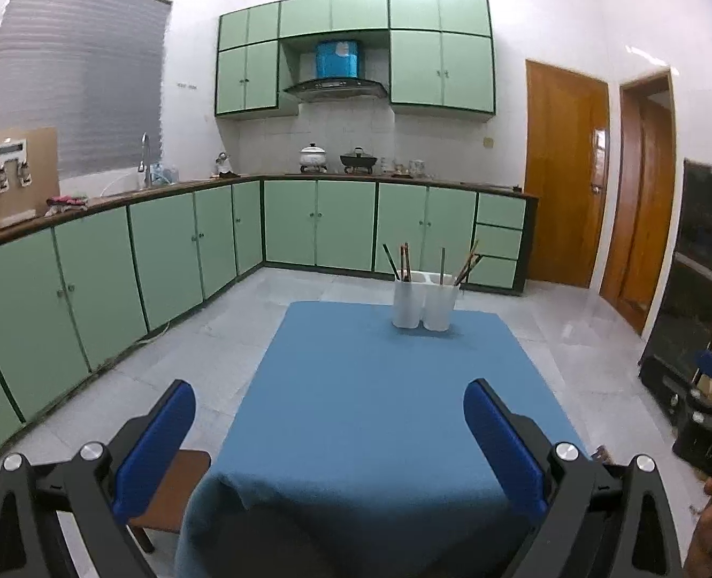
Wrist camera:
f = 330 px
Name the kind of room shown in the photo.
A kitchen
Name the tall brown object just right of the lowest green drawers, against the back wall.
It is a wooden door.
distance from camera to the point at (587, 138)? A rough figure will do. Spell it out.
Two hundred nineteen centimetres
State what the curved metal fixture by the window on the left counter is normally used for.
It is normally used for running water into a sink.
Taking 20 centimetres as the threshold, is the blue-covered worktop at (371, 424) beyond it from the camera?
Yes
So how far is the point at (587, 138) from the blue-covered worktop at (371, 424)? A rough figure will do. Spell it out.
Three hundred twelve centimetres
Depth to the point at (71, 316), please. A rough figure will do. Spell it out.
Ninety-nine centimetres
